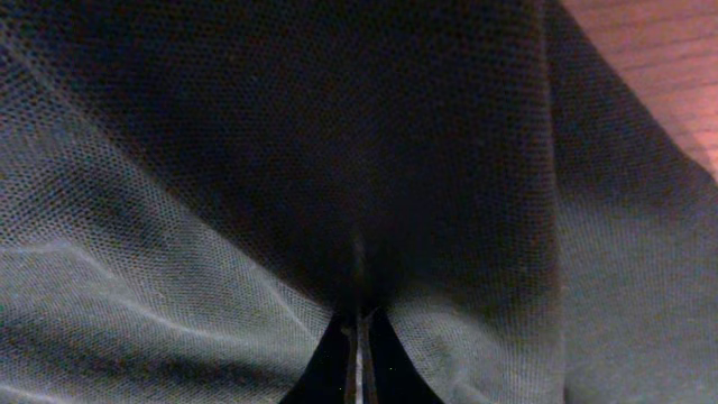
Camera view: the garment at <236, 132> left or right of the gripper?
left
To point directly at the garment at <236, 132>, which way does the arm need to shift in the wrist camera view, upward or downward?
up
